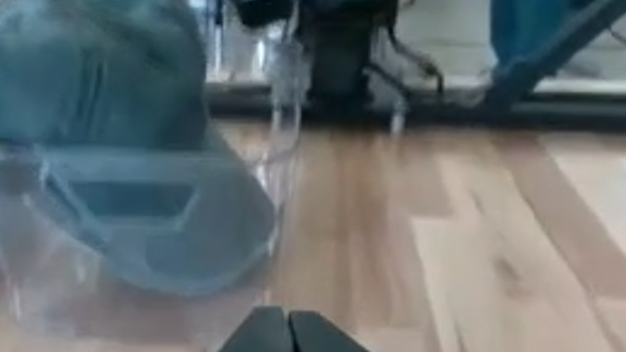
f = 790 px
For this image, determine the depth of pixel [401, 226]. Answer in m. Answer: 0.517 metres
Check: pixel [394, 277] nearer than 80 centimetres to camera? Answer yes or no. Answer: yes
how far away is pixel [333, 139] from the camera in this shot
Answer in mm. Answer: 653 millimetres
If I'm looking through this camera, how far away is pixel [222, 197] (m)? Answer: 0.444 metres
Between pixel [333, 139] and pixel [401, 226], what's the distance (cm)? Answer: 15.5 centimetres
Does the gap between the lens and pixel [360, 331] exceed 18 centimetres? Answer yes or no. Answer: yes
